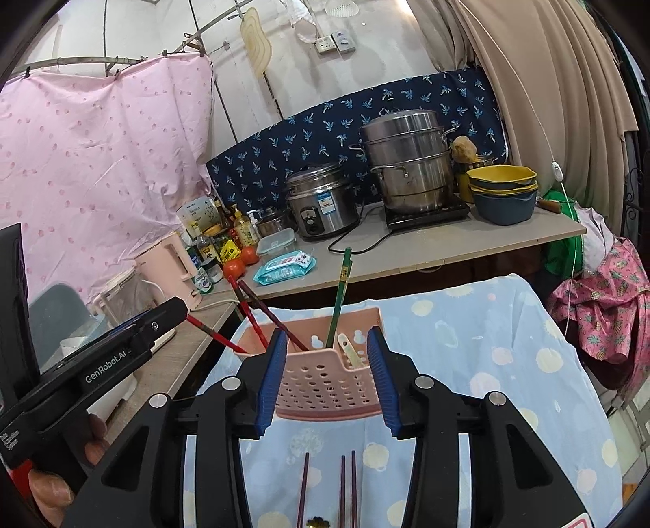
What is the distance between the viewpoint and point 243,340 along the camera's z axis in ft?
1.053

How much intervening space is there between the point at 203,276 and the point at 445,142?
0.948 m

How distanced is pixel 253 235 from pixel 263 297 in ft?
1.579

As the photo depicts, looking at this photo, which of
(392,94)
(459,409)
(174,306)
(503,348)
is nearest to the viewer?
(459,409)

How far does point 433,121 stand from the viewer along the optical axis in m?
0.609

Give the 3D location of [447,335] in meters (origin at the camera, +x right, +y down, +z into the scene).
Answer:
(0.208, 0.106, 0.388)

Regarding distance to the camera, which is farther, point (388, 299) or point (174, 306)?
point (388, 299)

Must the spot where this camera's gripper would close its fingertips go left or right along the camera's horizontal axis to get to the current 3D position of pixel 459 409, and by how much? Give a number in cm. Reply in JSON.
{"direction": "right", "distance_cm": 4.2}

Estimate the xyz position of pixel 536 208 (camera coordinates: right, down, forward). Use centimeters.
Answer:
(71.4, -21.9, 61.5)

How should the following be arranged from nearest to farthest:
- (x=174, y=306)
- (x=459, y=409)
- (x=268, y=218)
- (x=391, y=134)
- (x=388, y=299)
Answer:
(x=459, y=409) < (x=174, y=306) < (x=388, y=299) < (x=391, y=134) < (x=268, y=218)

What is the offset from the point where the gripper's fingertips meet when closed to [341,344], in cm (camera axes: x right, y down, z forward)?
(1.9, 5.6, 18.9)

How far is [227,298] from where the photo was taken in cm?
70.4

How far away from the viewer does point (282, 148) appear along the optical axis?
1054mm

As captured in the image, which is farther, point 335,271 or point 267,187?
point 267,187

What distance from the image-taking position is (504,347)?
315mm

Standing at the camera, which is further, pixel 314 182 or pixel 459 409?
pixel 314 182

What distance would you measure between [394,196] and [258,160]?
2.336 ft

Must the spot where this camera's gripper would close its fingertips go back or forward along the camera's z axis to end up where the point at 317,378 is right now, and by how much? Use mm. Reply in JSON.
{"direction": "forward", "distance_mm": 152}

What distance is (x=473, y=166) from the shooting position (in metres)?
0.740

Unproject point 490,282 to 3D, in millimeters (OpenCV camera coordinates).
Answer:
(353, 19, 460)

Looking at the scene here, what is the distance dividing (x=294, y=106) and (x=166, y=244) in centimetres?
89.2

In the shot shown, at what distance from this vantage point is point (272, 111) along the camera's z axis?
106.0 cm

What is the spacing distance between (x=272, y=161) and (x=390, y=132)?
25.50 inches

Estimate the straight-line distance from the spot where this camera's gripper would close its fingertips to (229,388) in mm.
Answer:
66

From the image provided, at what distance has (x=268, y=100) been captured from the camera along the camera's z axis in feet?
3.385

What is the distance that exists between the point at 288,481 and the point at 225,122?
1480 mm

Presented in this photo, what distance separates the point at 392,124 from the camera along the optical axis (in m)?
0.621
